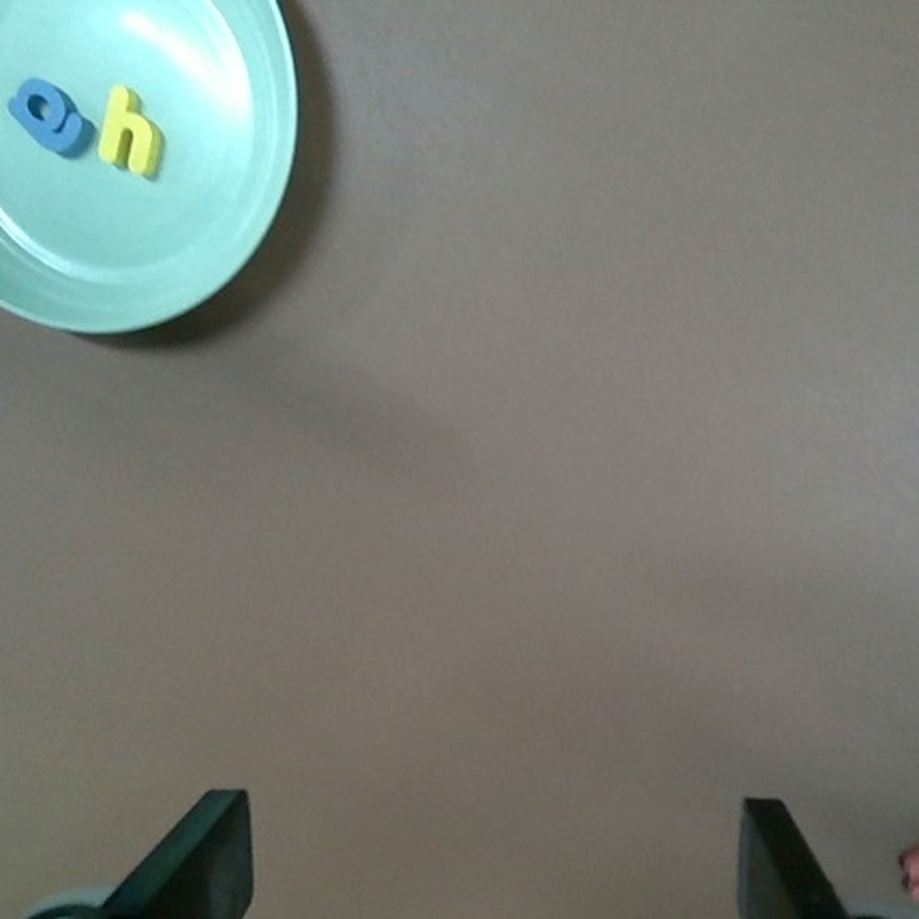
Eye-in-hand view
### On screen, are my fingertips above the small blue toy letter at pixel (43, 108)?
No.

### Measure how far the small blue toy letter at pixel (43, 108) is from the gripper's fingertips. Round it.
The small blue toy letter at pixel (43, 108) is 16 in away.

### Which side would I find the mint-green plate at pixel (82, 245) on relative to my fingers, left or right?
Confirmed: left.

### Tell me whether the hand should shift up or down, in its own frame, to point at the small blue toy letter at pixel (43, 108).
In the end effector's frame, the vertical direction toward the small blue toy letter at pixel (43, 108) is up.

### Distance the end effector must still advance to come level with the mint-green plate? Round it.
Roughly 10 in.

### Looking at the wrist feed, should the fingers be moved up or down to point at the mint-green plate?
Go up to aim at the mint-green plate.

